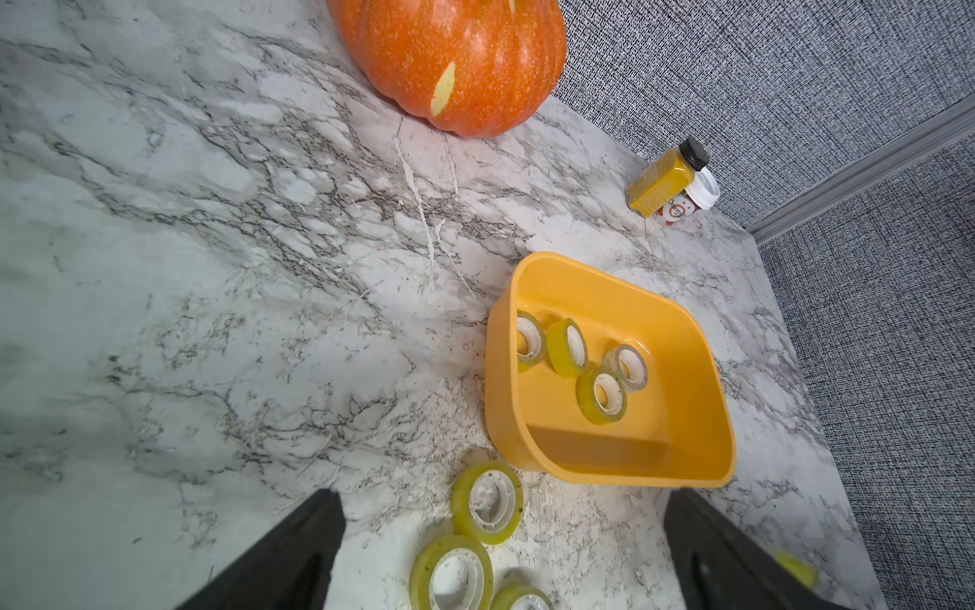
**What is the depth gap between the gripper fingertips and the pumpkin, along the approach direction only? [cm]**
26.1 cm.

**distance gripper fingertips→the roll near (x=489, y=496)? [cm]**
16.0 cm.

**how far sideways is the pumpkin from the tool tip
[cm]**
2.5 cm to the left.

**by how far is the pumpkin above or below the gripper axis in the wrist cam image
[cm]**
13.1 cm up.

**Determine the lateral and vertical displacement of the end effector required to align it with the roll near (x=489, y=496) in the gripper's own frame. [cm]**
0.6 cm to the left, then 12.8 cm down.

